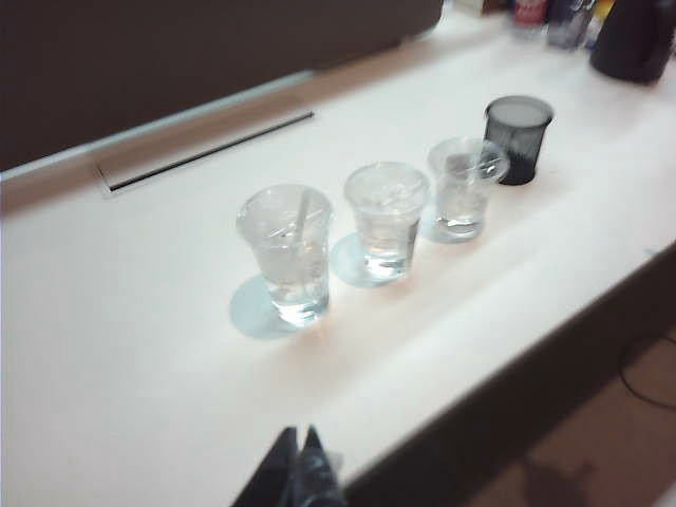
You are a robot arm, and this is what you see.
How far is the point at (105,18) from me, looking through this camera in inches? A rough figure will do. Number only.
28

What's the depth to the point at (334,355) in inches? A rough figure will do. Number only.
21

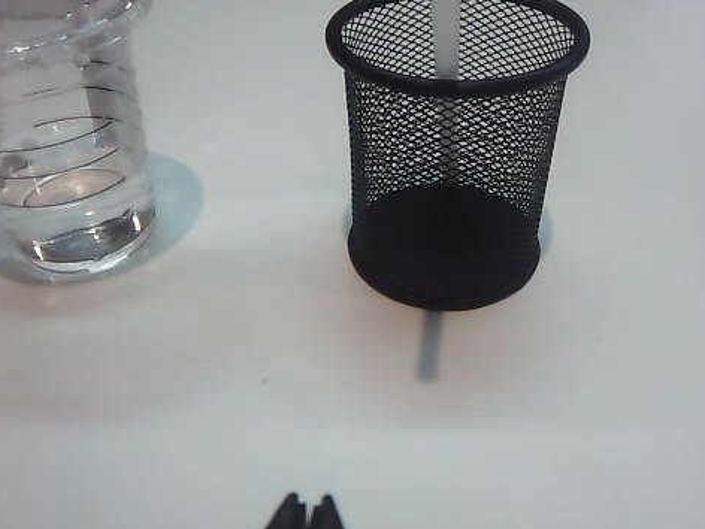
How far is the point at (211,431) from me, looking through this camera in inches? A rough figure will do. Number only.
9

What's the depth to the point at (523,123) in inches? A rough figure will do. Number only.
9

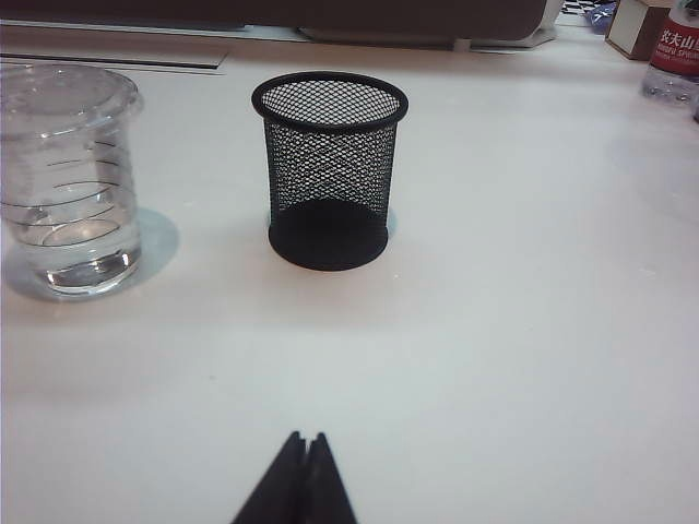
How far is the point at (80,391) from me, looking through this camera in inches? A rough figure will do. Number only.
9

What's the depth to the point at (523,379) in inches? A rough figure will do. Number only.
10

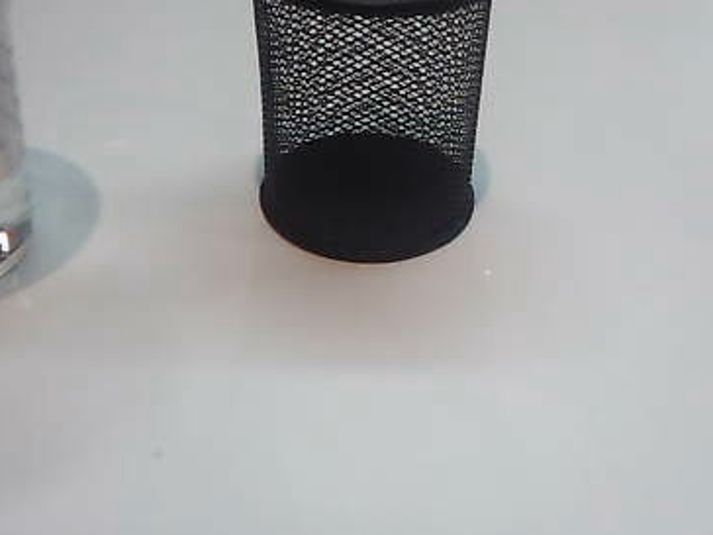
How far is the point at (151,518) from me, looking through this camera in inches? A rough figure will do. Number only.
9

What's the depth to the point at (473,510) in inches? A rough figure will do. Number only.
9

